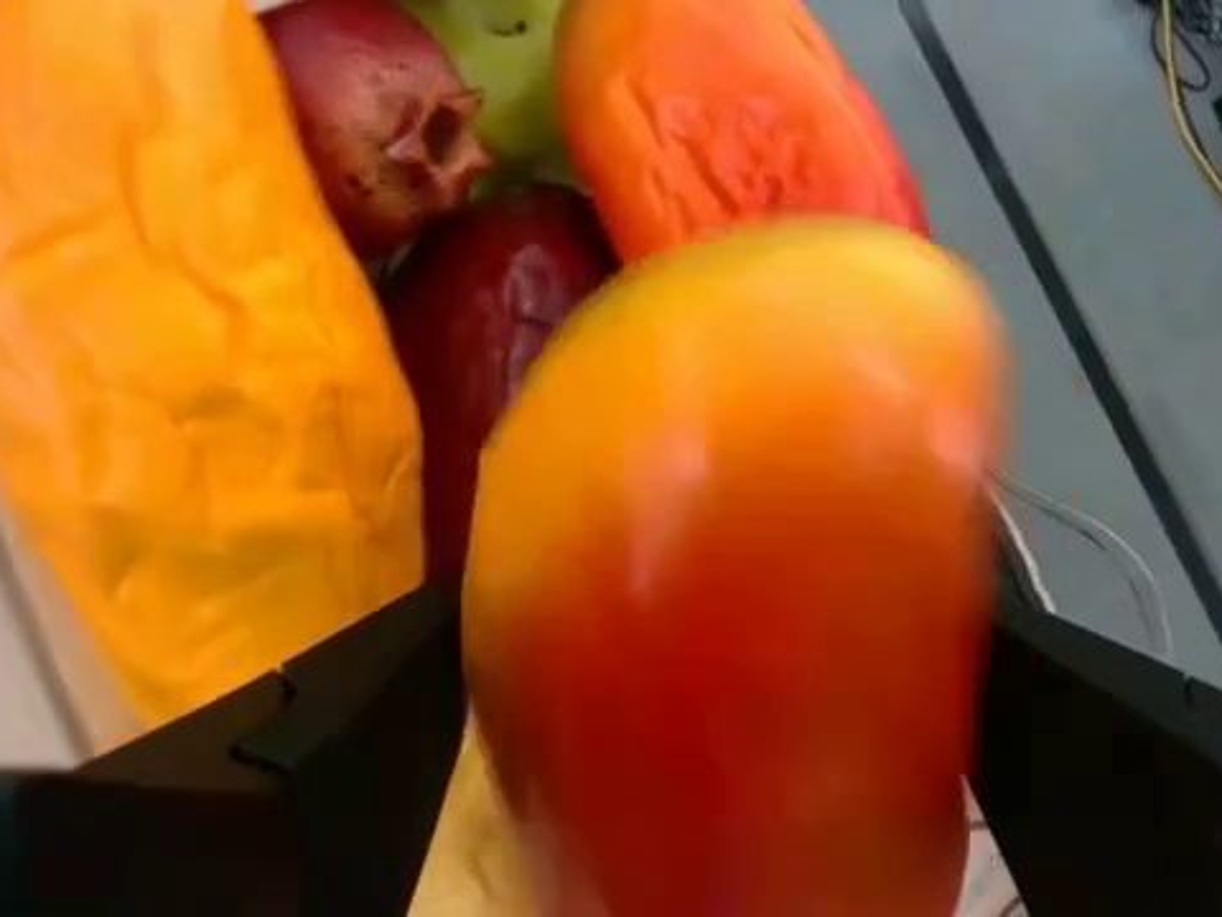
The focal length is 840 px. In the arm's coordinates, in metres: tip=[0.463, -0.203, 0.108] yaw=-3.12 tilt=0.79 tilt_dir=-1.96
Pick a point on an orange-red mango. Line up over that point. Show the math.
Orange-red mango: pixel (739, 574)
Going straight down, the gripper lands at: (704, 604)
Error right in the picture ≈ -0.012 m (measured in the arm's xy plane; from this camera angle, the point appears right of the landing spot)
Error up in the picture ≈ -0.003 m
Picture right, in the arm's axes = (cos(yaw), sin(yaw)) = (cos(-3.12), sin(-3.12)) = (-1.000, -0.022)
Picture up, in the arm's axes = (-sin(yaw), cos(yaw)) = (0.022, -1.000)
Move = error right · picture right + error up · picture up = -0.012 · (-1.000, -0.022) + (-0.003) · (0.022, -1.000) = (0.012, 0.003) m
New position = tip + move = (0.463, -0.203) + (0.012, 0.003) = (0.475, -0.200) m
Distance to move = √(0.012² + 0.003²) = 0.012 m
Lined up to begin with (within 0.02 m)? 0.012 < 0.02, so yes
